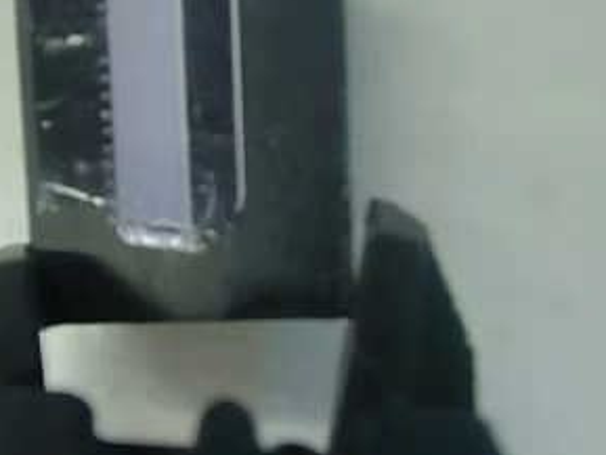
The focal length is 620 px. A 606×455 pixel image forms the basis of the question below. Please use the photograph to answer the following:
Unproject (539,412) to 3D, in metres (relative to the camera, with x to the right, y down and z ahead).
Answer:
(0.050, 0.040, 0.141)

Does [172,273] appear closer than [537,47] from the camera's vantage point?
Yes

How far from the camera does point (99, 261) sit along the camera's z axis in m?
0.097

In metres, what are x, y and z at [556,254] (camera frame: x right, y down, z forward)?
(0.057, 0.007, 0.157)

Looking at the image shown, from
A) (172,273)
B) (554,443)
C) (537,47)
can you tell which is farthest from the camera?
(537,47)

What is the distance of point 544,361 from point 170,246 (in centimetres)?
9.1

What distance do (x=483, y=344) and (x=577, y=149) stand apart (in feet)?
0.183

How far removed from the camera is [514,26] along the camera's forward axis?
0.183 meters

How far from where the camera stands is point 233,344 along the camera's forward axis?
0.458ft

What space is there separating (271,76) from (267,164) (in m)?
0.014

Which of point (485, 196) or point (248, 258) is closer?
point (248, 258)

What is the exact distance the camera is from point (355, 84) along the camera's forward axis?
0.174 m

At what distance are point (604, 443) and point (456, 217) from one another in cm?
5.8

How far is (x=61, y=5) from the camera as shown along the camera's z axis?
100 mm

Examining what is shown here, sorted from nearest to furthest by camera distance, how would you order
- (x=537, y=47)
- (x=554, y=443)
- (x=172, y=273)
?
(x=172, y=273) < (x=554, y=443) < (x=537, y=47)

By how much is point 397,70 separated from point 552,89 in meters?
0.038

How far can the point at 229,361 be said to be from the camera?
0.452 feet

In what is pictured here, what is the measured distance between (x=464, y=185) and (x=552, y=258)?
0.026 metres

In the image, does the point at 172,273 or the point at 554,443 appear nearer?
the point at 172,273

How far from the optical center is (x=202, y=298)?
0.098 m

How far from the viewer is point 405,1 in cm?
18.6

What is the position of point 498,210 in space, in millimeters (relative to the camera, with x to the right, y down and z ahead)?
(45, -3, 160)

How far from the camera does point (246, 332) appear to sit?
0.464ft
